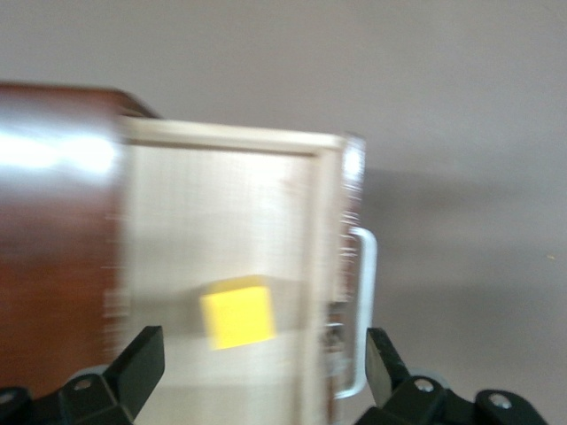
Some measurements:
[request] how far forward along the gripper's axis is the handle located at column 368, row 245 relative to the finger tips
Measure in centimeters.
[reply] 30.2 centimeters or so.
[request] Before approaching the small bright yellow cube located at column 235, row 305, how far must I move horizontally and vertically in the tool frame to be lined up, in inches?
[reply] Move 1.3 inches to the left and 1.0 inches down.
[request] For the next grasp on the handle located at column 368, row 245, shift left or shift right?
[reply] Right for the handle located at column 368, row 245.
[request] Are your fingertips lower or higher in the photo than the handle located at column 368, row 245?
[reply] In the photo, the fingertips appear lower than the handle located at column 368, row 245.
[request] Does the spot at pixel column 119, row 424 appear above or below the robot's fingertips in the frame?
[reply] The spot at pixel column 119, row 424 appears below the robot's fingertips in the frame.
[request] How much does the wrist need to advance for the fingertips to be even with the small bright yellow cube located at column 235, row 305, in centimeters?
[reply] Something like 12.9 centimeters.
